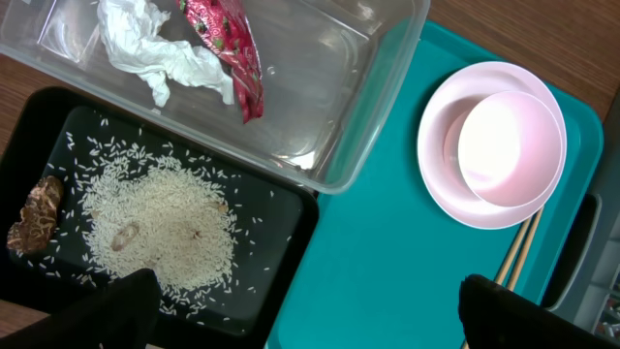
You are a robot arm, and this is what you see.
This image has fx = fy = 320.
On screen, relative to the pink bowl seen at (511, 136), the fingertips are lower.
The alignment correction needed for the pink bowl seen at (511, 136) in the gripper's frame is 9.1 inches right and 1.8 inches down.
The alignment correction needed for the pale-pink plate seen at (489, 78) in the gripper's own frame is 7.9 inches right and 0.6 inches up.
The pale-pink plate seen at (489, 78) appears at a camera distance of 13.8 inches.
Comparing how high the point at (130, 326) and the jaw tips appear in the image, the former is lower.
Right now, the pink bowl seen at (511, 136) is 14.2 inches from the gripper tips.
